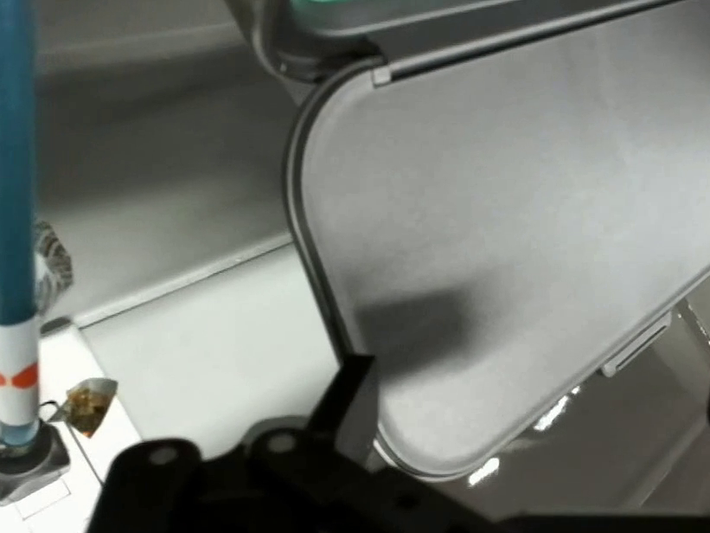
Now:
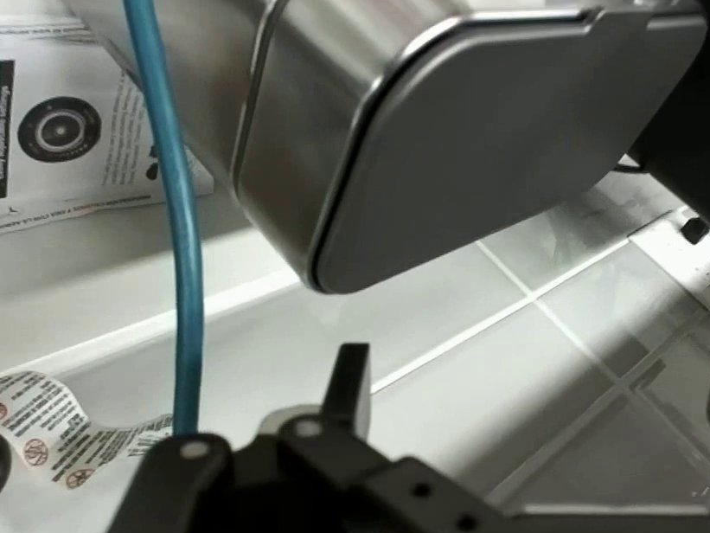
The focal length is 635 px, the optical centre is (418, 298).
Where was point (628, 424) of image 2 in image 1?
hidden
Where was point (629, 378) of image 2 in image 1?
hidden
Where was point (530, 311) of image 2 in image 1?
hidden
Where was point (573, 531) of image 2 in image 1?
on the gripper
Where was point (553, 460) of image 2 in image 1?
hidden
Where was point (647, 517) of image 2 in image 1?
on the gripper
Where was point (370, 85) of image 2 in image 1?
out of view
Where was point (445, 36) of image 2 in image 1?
out of view
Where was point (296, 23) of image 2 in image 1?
out of view
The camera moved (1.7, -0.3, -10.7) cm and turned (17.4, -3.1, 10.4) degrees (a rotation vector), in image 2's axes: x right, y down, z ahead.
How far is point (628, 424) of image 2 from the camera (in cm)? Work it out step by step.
Match in image 1: hidden, so can't triangulate
Estimated depth ≈ 50.3 cm
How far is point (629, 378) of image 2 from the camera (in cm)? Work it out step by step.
Match in image 1: hidden, so can't triangulate
Estimated depth ≈ 53.8 cm
